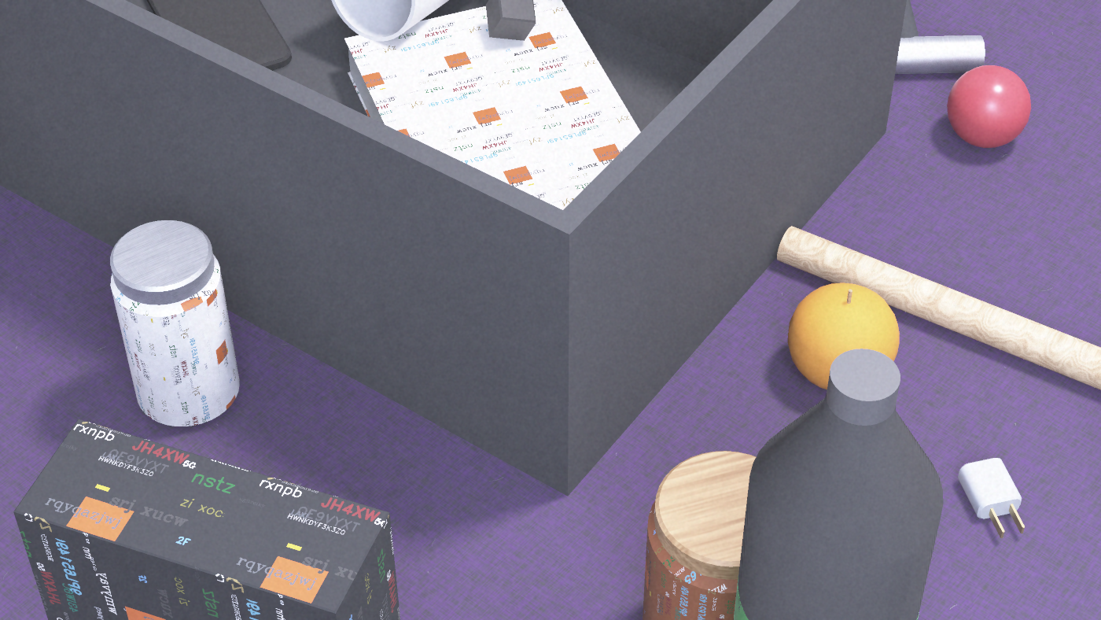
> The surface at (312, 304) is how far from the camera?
124 centimetres.
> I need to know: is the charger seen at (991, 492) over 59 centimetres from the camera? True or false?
True.
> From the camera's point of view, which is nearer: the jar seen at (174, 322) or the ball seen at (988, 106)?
The jar.
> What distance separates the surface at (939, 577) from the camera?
116 centimetres.
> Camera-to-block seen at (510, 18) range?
141 centimetres.
